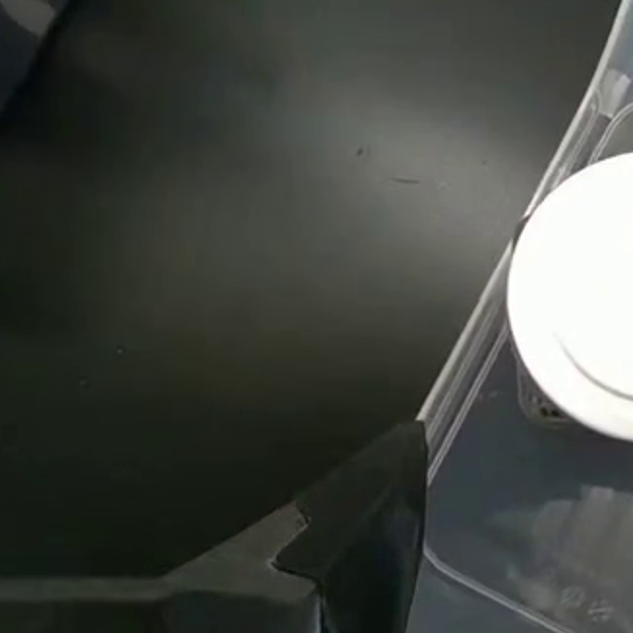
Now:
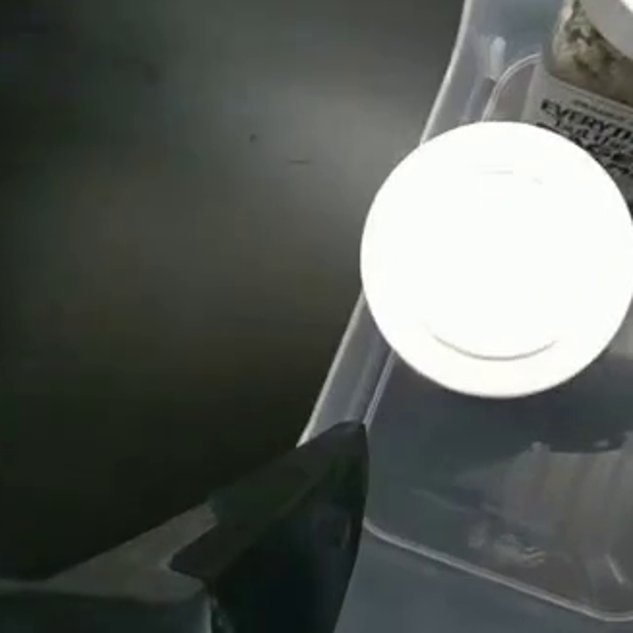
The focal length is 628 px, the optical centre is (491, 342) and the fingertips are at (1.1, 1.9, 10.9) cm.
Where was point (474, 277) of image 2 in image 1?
[628, 311]
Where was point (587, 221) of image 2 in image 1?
out of view
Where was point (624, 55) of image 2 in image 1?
out of view
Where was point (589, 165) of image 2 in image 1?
out of view
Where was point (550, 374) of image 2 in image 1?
out of view
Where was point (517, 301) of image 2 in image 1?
out of view
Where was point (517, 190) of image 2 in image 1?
out of view
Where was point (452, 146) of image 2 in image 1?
[618, 173]
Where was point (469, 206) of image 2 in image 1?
[631, 237]
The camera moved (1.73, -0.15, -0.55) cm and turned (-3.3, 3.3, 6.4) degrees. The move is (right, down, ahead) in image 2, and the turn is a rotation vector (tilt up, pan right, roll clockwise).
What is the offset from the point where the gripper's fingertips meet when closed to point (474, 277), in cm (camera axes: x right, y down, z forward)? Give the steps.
In image 1: (628, 311)
Lens distortion: small
Without the rotation = (628, 311) rotated by (3.3, -3.3, -6.4) degrees = (585, 262)
Disparity in x = 585 - 474 = 111 px
Pixels from centre = 585 - 491 = 94 px
Depth = (focal length * move right - pixels from centre * move ahead) / disparity = (628 * 1.73 - 94 * (-0.55)) / 111 = (1086.44 - (-51.7)) / 111 = 1138.14 / 111 = 10.3 cm
Right of the camera = (x - centre x) * depth / focal length = (474 - 491) * 10.3 / 628 = -0.3 cm
Down from the camera = (y - centre y) * depth / focal length = (277 - 342) * 10.3 / 628 = -1.1 cm
From the fingertips = (right, down, depth) - fingertips = (-0.3, -1.1, 10.3) - (1.1, 1.9, 10.9) = (-1.4, -3.0, -0.6) cm
Between the fingers? no
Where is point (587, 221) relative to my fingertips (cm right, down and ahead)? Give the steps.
In image 1: out of view, so can't triangulate
Depth by eye ~ 10.0 cm
Right of the camera = (x - centre x) * depth / focal length = (587 - 491) * 10.0 / 628 = 1.5 cm
Down from the camera = (y - centre y) * depth / focal length = (221 - 342) * 10.0 / 628 = -1.9 cm
From the fingertips = (right, down, depth) - fingertips = (1.5, -1.9, 10.0) - (1.1, 1.9, 10.9) = (0.4, -3.8, -0.9) cm
Between the fingers? no
